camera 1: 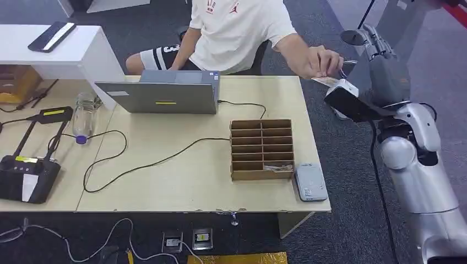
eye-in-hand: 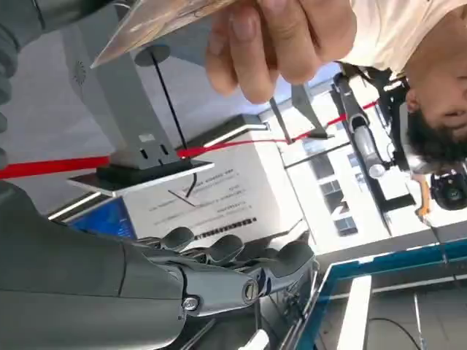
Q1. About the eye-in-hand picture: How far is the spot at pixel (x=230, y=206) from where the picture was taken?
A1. About 18.2 feet from the camera.

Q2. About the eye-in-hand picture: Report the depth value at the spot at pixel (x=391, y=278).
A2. Around 12.9 feet.

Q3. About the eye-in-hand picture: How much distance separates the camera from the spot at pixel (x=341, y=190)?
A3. About 19.0 feet.

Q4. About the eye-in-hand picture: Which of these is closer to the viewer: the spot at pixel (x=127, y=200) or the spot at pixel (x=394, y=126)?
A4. The spot at pixel (x=394, y=126) sits closer.

